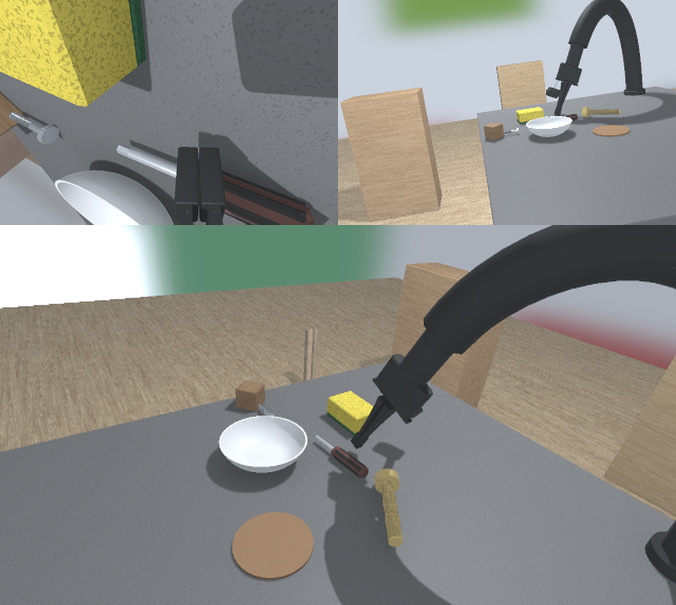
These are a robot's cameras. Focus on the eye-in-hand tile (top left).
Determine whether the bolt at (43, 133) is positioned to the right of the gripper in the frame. no
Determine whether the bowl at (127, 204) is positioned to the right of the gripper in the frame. no
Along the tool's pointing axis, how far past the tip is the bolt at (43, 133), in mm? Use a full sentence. Along the gripper's pointing direction, the bolt at (43, 133) lies ahead of the fingertips by 77 mm.
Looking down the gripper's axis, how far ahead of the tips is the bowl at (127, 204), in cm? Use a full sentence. The along-axis distance from the fingertips to the bowl at (127, 204) works out to 1.6 cm.
